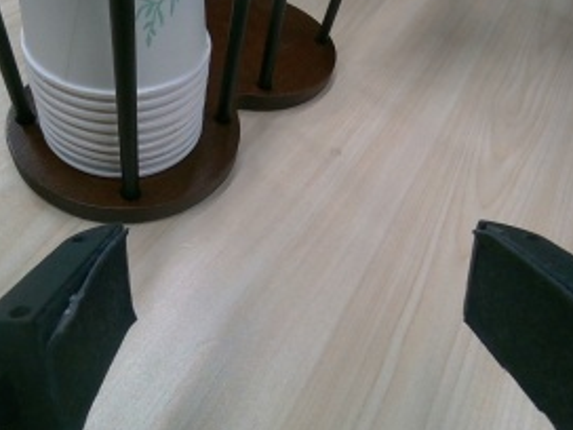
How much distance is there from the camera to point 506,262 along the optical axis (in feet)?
0.286

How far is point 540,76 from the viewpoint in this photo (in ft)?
1.118

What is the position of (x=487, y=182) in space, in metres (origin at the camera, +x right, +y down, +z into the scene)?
(0.110, -0.018, 0.260)

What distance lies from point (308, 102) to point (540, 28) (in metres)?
0.246

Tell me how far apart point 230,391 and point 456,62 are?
27.5 centimetres

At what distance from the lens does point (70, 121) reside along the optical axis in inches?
6.62

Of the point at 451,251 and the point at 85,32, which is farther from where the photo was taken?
the point at 451,251

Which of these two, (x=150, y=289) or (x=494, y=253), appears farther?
(x=150, y=289)

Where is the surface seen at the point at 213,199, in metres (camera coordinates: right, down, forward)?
(-0.034, -0.007, 0.211)

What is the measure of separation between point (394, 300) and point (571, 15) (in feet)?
1.194

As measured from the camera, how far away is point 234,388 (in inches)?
6.42

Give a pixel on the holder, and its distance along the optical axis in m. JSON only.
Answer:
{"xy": [125, 182], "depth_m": 0.178}

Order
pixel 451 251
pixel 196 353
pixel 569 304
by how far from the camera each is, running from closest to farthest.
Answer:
pixel 569 304 → pixel 196 353 → pixel 451 251

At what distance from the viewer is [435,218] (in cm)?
23.4

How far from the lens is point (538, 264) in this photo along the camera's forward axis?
0.080 meters

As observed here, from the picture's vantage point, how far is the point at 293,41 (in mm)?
283

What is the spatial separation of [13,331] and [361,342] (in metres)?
0.146

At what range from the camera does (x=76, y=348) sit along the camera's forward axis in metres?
0.072
